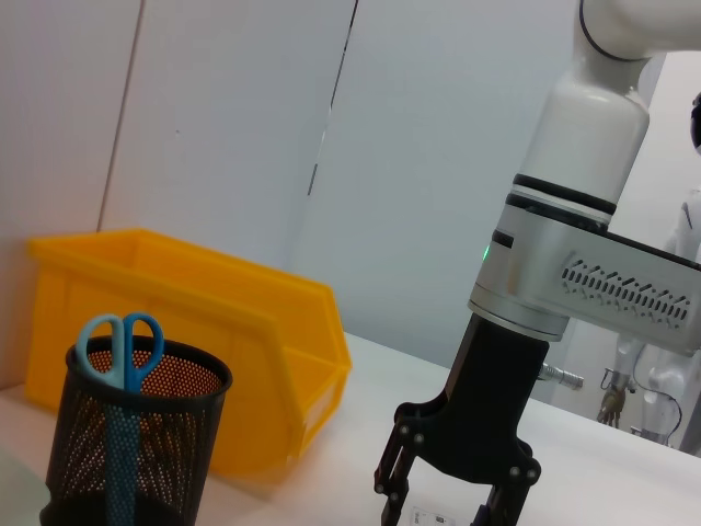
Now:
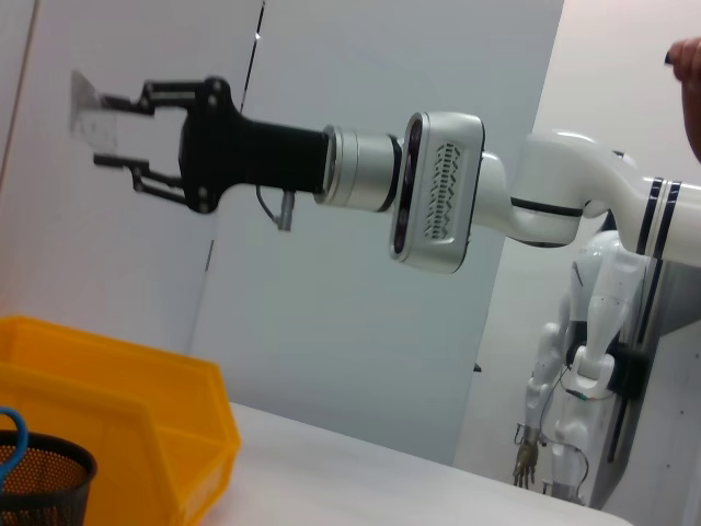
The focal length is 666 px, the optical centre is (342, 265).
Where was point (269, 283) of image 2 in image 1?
[371, 210]
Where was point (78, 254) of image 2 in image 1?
[193, 170]
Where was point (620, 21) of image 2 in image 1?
out of view
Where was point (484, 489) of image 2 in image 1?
[589, 430]
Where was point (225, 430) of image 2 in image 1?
[337, 351]
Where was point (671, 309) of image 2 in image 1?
out of view
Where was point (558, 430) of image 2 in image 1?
[652, 377]
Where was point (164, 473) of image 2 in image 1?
[288, 389]
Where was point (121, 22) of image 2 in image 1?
out of view
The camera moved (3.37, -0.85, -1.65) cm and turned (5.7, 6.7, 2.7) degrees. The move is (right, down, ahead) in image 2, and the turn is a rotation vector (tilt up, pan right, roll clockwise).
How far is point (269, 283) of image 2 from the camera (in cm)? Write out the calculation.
Same point in image 1: (371, 210)
Lens distortion: small
With the camera's turn undone = (371, 210) rotated by (-5.7, -6.7, -2.7) degrees = (292, 277)
Parallax in x = 292 - 269 = 23 px
Pixels from centre = 292 - 342 = -50 px
Depth = (focal length * move right - pixels from centre * move ahead) / parallax = (666 * 3.37 - (-50) * (-1.65)) / 23 = (2244.42 - 82.5) / 23 = 2161.92 / 23 = 94.0 cm
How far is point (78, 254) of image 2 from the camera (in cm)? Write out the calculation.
Same point in image 1: (193, 170)
Lens distortion: small
With the camera's turn undone = (193, 170) rotated by (-5.7, -6.7, -2.7) degrees = (107, 244)
Parallax in x = 107 - 78 = 29 px
Pixels from centre = 107 - 342 = -235 px
Depth = (focal length * move right - pixels from centre * move ahead) / parallax = (666 * 3.37 - (-235) * (-1.65)) / 29 = (2244.42 - 387.75) / 29 = 1856.67 / 29 = 64.0 cm
